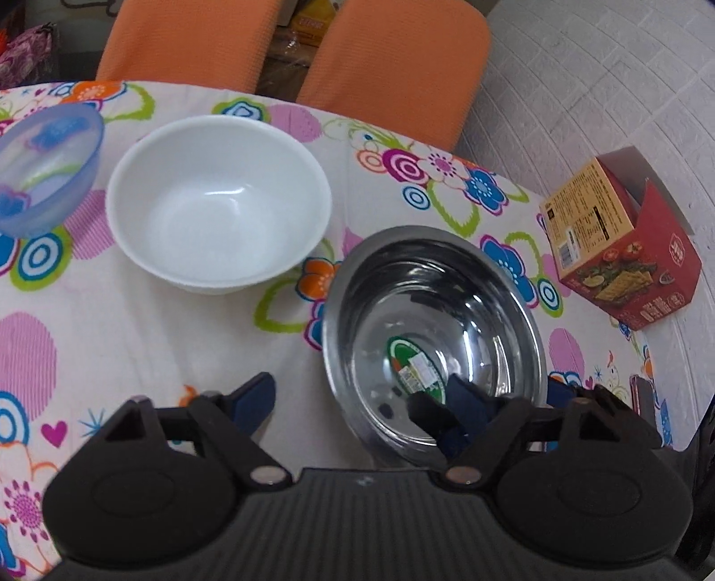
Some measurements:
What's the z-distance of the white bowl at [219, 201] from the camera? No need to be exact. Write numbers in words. seven inches
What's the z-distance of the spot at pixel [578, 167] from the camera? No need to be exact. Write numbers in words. twenty-one inches
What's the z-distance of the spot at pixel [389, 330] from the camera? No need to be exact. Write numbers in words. seven inches
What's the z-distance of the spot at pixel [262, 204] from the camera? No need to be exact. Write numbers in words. eight inches
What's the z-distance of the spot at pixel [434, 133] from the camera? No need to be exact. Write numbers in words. twenty-eight inches
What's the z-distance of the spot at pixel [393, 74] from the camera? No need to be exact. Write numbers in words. twenty-three inches
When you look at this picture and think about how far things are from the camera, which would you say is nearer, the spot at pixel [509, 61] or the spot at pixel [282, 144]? the spot at pixel [282, 144]
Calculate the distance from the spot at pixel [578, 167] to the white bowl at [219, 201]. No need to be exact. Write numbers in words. twenty-six inches
